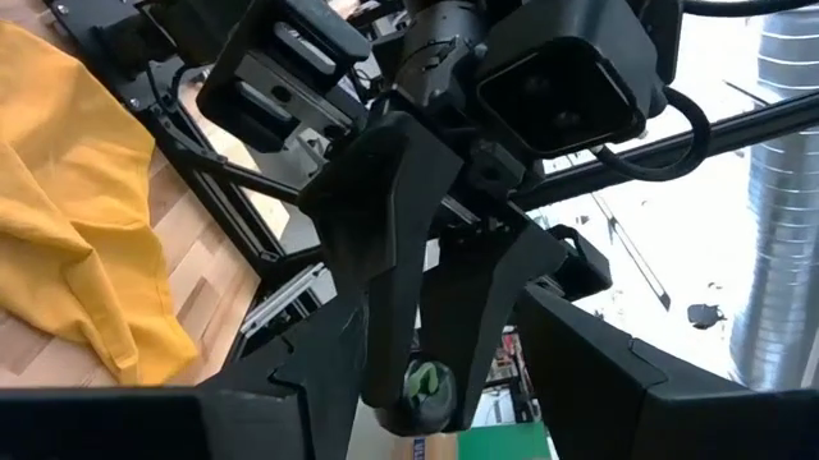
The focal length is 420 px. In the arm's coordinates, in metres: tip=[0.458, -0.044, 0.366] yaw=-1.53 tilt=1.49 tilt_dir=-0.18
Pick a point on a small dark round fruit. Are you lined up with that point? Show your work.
Small dark round fruit: pixel (429, 385)
Spot straight below the gripper: (390, 322)
Gap right in the picture ≈ 0.026 m
Gap up in the picture ≈ -0.002 m
Picture right, in the arm's axes = (cos(yaw), sin(yaw)) = (cos(-1.53), sin(-1.53)) = (0.041, -0.999)
Picture up, in the arm's axes = (-sin(yaw), cos(yaw)) = (0.999, 0.041)
Move = gap right × picture right + gap up × picture up = 0.026 × (0.041, -0.999) + (-0.002) × (0.999, 0.041) = (-0.001, -0.026) m
New position = tip + move = (0.458, -0.044) + (-0.001, -0.026) = (0.457, -0.070) m
Distance to move = √((-0.001)² + (-0.026)²) = 0.026 m
Lined up (within 0.02 m)? 0.026 ≥ 0.02, so no
